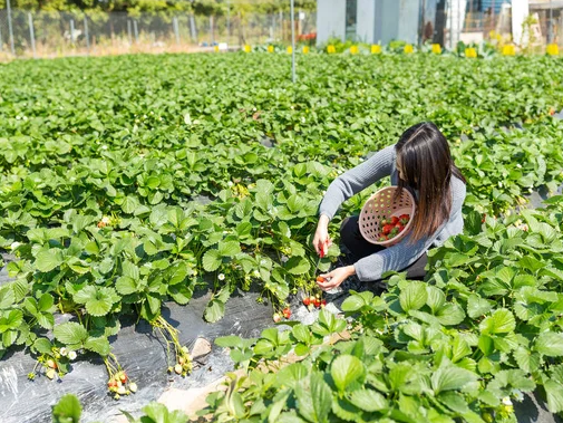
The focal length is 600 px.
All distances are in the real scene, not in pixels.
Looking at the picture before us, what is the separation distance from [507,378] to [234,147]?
9.61ft

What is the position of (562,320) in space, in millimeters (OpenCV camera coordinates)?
(888, 346, 1940)

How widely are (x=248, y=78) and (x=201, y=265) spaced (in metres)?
6.50

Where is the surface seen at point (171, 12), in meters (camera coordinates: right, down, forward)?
(-5.66, -10.18, 30.81)

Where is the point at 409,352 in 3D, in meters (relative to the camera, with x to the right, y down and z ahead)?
(0.37, 0.41, 1.77)

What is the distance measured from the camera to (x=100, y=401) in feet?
7.16

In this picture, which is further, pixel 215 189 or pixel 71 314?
pixel 215 189

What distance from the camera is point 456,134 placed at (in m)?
5.36

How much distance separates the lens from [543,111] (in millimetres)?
6465

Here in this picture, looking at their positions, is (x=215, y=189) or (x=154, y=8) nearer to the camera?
(x=215, y=189)

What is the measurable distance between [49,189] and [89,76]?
729 centimetres

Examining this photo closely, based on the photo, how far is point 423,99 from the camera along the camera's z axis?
6.68 meters

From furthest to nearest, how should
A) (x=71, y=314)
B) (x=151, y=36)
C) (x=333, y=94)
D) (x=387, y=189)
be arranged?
(x=151, y=36) > (x=333, y=94) > (x=387, y=189) > (x=71, y=314)

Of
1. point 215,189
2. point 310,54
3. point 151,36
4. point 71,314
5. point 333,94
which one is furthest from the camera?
point 151,36

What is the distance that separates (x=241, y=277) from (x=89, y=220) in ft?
2.43

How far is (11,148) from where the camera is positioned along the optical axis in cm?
403

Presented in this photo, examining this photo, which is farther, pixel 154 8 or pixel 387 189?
pixel 154 8

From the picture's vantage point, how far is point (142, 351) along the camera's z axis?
234cm

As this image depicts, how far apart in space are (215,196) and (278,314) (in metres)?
1.25

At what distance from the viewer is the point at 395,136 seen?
4.99m

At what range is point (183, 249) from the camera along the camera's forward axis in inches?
100

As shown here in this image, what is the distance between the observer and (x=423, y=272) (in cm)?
281

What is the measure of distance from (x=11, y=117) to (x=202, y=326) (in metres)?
3.99
